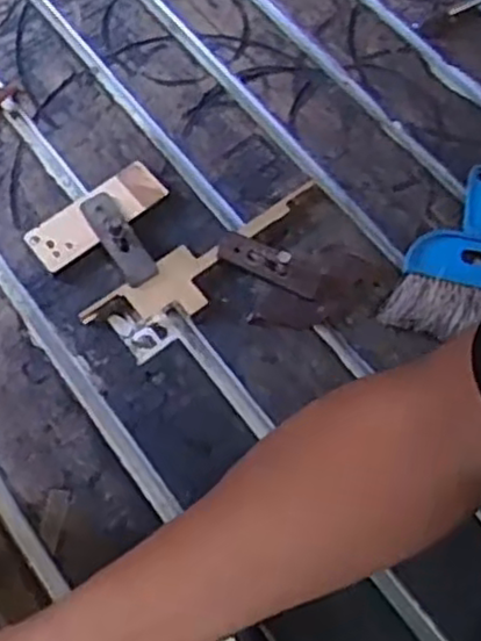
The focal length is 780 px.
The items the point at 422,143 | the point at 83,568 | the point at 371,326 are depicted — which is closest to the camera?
the point at 83,568

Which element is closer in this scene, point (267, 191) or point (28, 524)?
point (28, 524)

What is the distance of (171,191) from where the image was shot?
73.7 centimetres

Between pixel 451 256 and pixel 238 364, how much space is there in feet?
0.718

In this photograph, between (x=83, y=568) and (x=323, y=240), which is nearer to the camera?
(x=83, y=568)

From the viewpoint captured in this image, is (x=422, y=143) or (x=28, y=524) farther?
(x=422, y=143)

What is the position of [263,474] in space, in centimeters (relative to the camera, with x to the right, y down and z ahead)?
(1.2, 7.7, 41.1)

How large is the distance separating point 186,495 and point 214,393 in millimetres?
84

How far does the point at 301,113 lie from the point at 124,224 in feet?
0.734

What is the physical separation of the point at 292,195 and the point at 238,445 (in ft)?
0.788

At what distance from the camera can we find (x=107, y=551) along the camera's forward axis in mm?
630

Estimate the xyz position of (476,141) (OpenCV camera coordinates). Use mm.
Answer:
(239, -182, 774)

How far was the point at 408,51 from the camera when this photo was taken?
0.817 metres

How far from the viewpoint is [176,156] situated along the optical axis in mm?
766

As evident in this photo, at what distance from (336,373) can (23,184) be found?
34.5 centimetres

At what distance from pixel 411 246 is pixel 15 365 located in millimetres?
366

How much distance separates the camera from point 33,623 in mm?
390

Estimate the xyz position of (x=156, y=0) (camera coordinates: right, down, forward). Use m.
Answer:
(-0.093, -0.353, 0.829)

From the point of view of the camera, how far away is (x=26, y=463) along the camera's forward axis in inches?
25.41

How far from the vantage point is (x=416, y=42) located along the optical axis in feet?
2.689

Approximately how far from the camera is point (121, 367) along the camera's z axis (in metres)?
0.682

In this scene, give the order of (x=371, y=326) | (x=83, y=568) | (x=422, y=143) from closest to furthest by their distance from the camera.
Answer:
(x=83, y=568)
(x=371, y=326)
(x=422, y=143)

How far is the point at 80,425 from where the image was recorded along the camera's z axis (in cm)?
66.2
